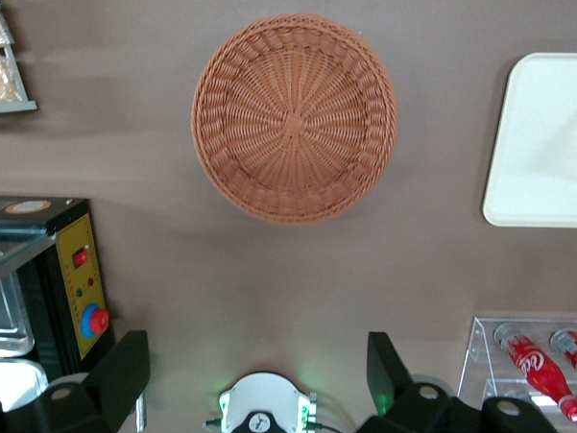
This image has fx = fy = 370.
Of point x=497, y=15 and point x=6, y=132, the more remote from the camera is point x=6, y=132.
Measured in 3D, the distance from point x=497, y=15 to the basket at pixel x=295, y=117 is 31.6 centimeters.
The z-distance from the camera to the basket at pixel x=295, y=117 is 56.5 centimeters.
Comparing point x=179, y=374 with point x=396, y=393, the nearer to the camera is point x=396, y=393.
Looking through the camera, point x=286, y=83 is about 54.9 centimeters away.
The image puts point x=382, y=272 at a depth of 66.7 centimeters.
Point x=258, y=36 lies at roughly 50.1 centimeters from the camera.
